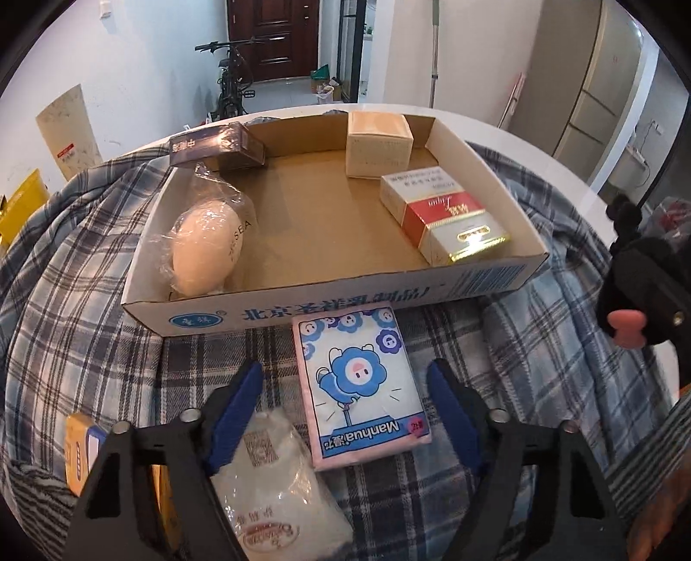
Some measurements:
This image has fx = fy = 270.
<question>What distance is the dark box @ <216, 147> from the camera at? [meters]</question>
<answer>Roughly 0.127 m.</answer>
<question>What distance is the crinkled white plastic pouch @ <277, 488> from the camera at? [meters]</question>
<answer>Roughly 0.082 m.</answer>
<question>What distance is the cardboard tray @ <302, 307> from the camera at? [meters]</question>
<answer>Roughly 0.122 m.</answer>
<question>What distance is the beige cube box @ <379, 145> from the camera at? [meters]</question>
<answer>Roughly 0.179 m.</answer>
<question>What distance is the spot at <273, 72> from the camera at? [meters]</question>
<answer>Roughly 2.606 m.</answer>
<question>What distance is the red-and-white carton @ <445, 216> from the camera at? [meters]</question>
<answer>Roughly 0.155 m.</answer>
